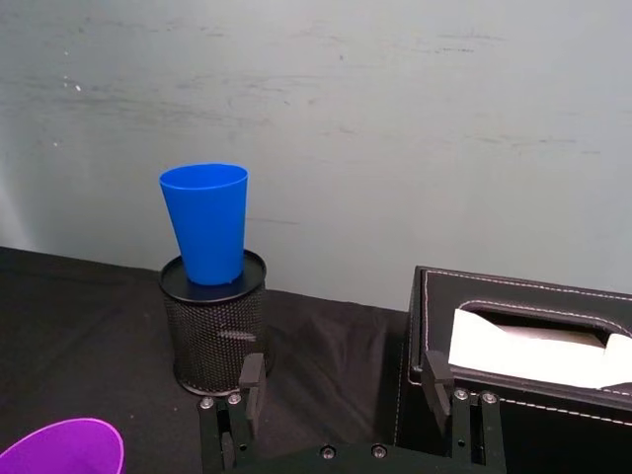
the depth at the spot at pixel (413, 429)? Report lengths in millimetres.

roughly 247 millimetres

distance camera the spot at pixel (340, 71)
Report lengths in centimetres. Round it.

roughly 62 centimetres

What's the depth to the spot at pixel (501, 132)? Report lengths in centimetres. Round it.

roughly 61 centimetres

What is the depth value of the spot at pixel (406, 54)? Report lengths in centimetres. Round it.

roughly 59 centimetres

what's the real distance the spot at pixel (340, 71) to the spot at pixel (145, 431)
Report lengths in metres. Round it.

roughly 0.55 metres

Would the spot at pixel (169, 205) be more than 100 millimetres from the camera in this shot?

yes

